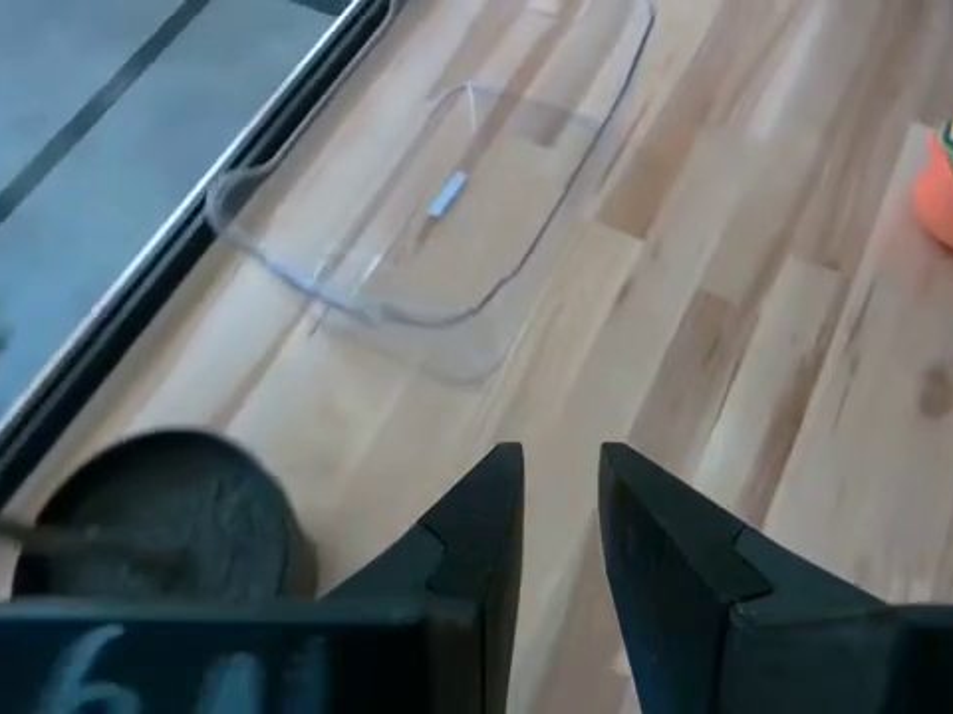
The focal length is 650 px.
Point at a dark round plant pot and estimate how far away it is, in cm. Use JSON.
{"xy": [175, 494], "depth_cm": 29.8}
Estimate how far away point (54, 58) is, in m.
1.82
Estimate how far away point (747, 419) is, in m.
0.38
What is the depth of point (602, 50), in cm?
50.9
